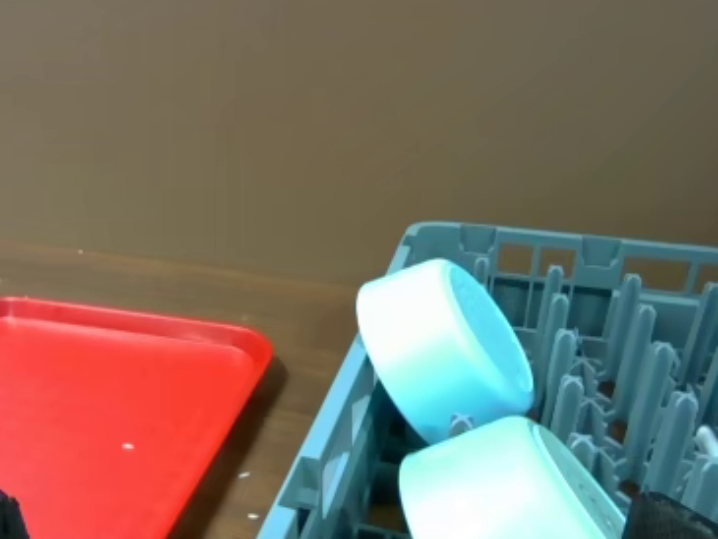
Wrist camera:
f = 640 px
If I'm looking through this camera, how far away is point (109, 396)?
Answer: Roughly 45.0 cm.
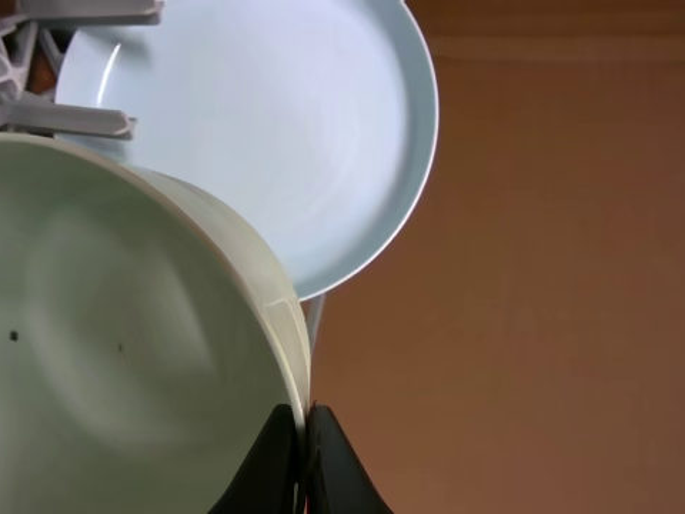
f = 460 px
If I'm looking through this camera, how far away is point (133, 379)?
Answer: Roughly 14.6 cm.
